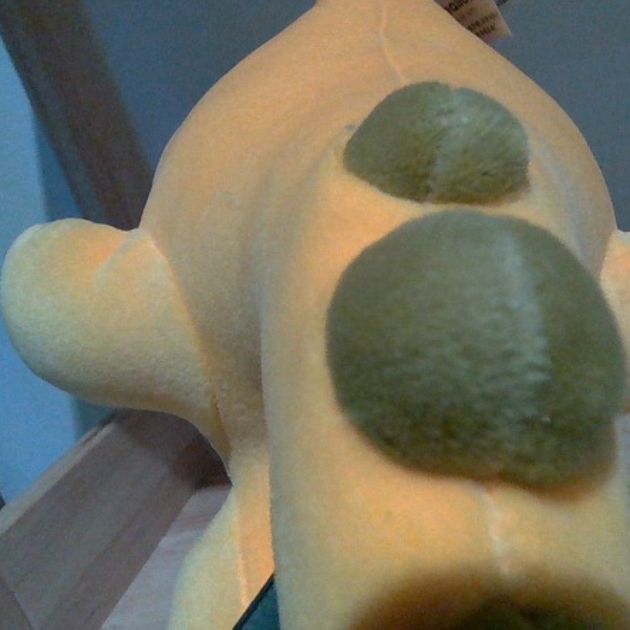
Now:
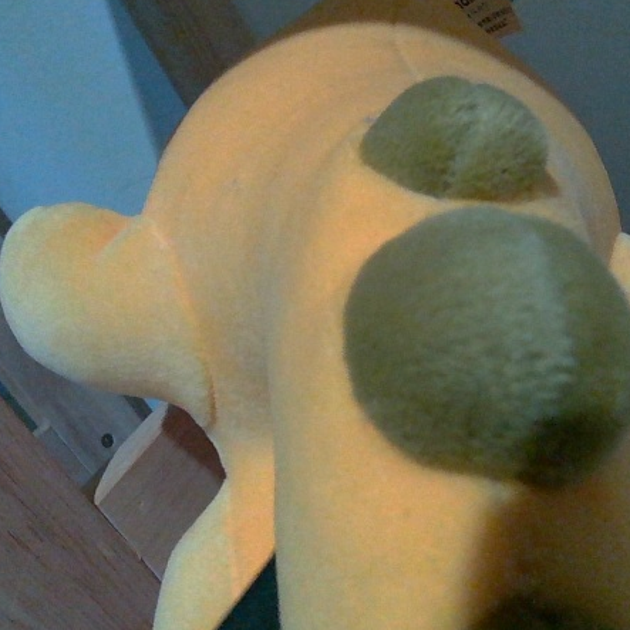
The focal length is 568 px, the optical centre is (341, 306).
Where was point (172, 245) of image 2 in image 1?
moved
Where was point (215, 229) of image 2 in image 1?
moved
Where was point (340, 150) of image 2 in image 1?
moved
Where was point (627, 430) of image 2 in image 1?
on the gripper
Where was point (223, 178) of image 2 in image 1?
moved
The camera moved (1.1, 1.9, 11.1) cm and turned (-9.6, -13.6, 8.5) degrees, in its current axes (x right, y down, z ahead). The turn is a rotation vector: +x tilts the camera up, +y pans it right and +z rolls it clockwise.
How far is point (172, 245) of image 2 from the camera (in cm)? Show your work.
Match in image 1: it moved, so can't triangulate
Depth by eye ≈ 10.9 cm
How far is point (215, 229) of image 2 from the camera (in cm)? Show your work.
Match in image 1: it moved, so can't triangulate
Depth by eye ≈ 10.1 cm
